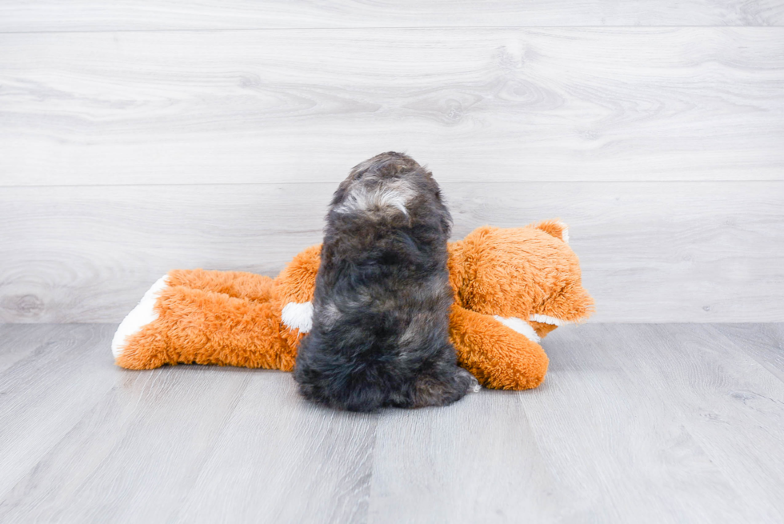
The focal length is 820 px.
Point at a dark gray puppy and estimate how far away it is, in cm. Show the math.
Location: (383, 296)
Opposite edges: (376, 409), (390, 152)
Apparent size = √((390 − 376)² + (409 − 152)²) = 257 px
Real size ≈ 25.3 cm
Distance = focal length × real size ÷ apparent size = 820 × 25.3 ÷ 257 = 80.7 cm
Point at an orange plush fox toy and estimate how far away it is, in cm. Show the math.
Location: (280, 309)
Opposite edges: (116, 333), (584, 293)
Apparent size = √((584 − 116)² + (333 − 293)²) = 470 px
Real size ≈ 51.5 cm
Distance = focal length × real size ÷ apparent size = 820 × 51.5 ÷ 470 = 89.9 cm
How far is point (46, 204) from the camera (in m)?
1.061
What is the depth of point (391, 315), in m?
0.795
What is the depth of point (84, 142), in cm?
104.2
